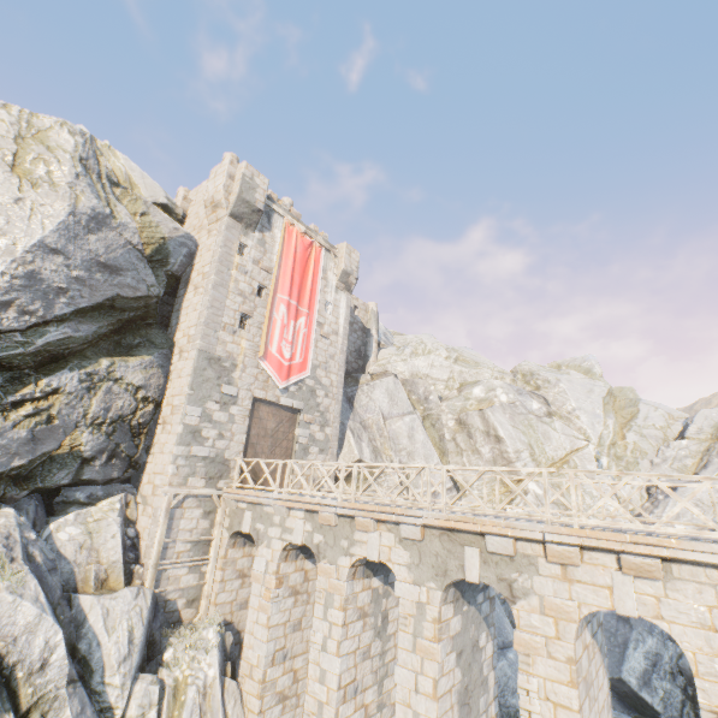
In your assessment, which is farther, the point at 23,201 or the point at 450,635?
the point at 23,201

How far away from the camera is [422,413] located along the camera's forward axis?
28094 mm

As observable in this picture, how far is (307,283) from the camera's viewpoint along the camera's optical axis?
21.2 m

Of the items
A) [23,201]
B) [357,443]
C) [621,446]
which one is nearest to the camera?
[23,201]

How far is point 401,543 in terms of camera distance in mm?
10642

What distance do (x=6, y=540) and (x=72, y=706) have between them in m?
4.39

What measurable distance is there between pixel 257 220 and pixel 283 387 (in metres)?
8.22

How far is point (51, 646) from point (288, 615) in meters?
6.48

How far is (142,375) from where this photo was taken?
1526cm

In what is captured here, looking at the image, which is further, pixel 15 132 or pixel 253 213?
pixel 253 213

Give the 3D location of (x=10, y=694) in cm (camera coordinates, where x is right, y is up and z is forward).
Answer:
(-776, -747, 888)

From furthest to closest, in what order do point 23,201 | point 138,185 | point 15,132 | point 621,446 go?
point 621,446
point 138,185
point 15,132
point 23,201

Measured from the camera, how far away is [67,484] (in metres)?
12.9

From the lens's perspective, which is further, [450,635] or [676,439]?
[676,439]

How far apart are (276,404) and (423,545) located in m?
10.7

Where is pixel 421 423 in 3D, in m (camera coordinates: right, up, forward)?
(4.33, -4.46, 26.45)

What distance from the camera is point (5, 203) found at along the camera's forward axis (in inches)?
465

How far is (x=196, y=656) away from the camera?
12.5m

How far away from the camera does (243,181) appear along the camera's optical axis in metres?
18.0

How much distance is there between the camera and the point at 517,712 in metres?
15.5

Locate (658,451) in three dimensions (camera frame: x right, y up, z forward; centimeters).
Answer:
(1983, -612, 2506)

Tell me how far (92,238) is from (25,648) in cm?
1182

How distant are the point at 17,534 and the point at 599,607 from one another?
1435 centimetres
